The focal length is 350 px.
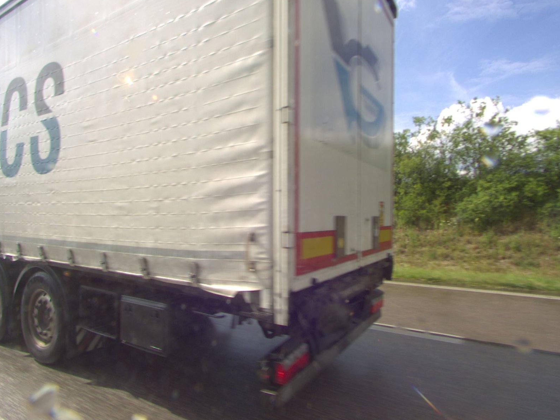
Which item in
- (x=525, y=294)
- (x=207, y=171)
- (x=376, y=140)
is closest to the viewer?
(x=207, y=171)

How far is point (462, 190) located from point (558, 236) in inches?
194

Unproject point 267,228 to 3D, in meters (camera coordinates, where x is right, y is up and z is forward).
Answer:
(-0.08, -0.11, 2.07)

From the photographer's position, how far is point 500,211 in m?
13.8

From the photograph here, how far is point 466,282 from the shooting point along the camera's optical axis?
318 inches

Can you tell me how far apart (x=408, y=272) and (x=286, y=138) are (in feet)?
7.94

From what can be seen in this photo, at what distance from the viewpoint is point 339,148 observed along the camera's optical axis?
2047mm

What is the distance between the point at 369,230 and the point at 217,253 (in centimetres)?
122

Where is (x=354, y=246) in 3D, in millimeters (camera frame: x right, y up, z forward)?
(541, -254, 2567)

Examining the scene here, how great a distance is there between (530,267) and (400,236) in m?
10.7

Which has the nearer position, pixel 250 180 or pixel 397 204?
pixel 250 180

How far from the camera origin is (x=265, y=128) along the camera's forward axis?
2094mm

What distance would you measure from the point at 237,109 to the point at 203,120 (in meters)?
0.28

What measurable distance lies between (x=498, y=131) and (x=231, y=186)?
19122 millimetres

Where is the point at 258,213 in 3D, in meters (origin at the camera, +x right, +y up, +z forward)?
(-0.13, -0.02, 2.11)

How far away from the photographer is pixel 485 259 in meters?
12.5

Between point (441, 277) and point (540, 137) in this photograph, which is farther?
point (540, 137)

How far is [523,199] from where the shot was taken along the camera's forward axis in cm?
1473

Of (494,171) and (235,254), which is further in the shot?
(494,171)

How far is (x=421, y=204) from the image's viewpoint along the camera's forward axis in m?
16.3

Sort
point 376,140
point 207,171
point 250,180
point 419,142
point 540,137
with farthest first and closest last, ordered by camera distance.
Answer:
point 419,142 > point 540,137 > point 376,140 > point 207,171 > point 250,180

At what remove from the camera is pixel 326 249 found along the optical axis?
201 centimetres

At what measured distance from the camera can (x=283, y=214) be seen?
79.1 inches
